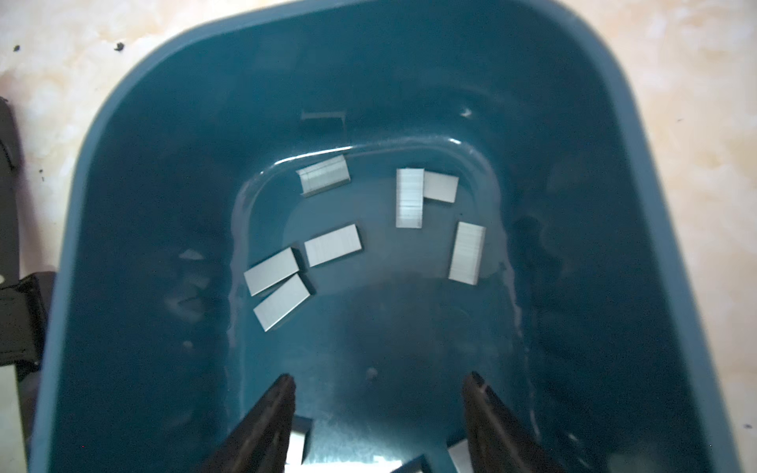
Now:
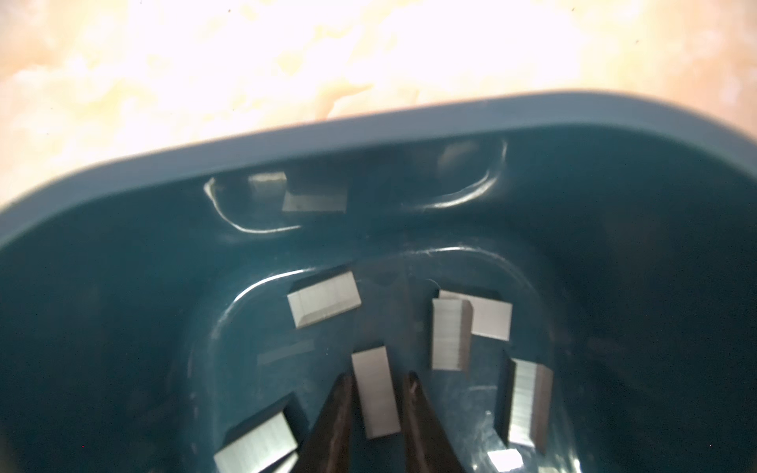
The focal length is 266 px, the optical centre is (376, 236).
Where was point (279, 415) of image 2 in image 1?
[288, 250]
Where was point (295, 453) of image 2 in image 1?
[296, 273]
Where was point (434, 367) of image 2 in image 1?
[398, 225]
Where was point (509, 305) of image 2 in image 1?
[456, 178]
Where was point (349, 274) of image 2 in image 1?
[341, 156]
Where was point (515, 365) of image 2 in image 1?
[458, 225]
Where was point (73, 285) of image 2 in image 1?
[180, 106]
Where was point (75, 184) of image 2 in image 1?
[191, 32]
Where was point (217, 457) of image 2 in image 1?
[246, 273]
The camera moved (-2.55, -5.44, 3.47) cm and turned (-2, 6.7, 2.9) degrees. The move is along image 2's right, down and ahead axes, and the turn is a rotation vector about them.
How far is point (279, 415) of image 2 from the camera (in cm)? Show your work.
Same point in image 1: (288, 250)
Lens distortion: small, but non-square pixels can throw off triangulation
Depth: about 9.3 cm
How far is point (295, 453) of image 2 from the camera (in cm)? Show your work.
Same point in image 1: (296, 273)
Lens distortion: small, but non-square pixels can throw off triangulation
Depth: about 9.1 cm
